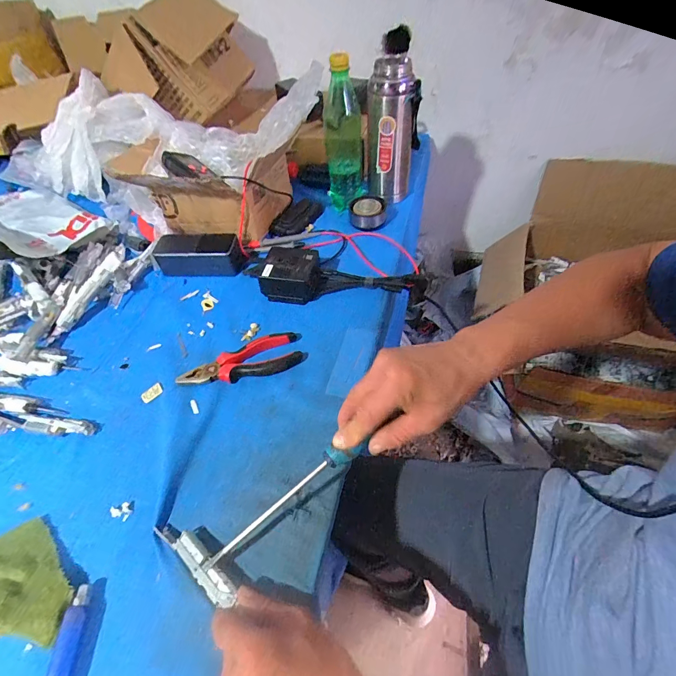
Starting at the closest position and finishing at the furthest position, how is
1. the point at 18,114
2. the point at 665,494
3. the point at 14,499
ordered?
1. the point at 665,494
2. the point at 14,499
3. the point at 18,114

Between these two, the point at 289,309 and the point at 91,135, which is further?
the point at 91,135

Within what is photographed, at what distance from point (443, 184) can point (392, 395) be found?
767 millimetres

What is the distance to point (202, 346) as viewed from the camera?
0.505 meters

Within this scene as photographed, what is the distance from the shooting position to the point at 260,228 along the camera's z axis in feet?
2.137

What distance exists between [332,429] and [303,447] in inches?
1.47

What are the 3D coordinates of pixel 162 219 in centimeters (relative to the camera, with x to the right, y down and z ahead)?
(-29.8, -20.2, 62.4)

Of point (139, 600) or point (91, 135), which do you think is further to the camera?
point (91, 135)

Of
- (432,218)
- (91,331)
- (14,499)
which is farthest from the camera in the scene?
(432,218)

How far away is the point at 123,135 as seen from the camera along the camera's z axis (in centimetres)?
64.7

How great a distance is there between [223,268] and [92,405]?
10.40 inches

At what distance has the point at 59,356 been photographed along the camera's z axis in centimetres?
50.0

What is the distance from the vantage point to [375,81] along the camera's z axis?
1.907 feet

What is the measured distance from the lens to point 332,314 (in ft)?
1.724

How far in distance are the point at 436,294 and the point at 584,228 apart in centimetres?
40.1

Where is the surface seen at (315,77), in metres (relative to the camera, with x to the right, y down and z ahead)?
(-0.045, -0.530, 0.746)

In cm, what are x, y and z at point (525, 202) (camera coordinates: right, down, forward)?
(56.0, -40.3, 109.2)

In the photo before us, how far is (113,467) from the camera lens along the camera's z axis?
0.408 m

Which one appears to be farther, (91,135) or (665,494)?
(91,135)

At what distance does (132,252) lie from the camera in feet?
2.134

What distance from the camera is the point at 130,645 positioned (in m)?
0.309

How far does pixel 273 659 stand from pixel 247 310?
1.320 feet

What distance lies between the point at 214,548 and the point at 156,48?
817mm
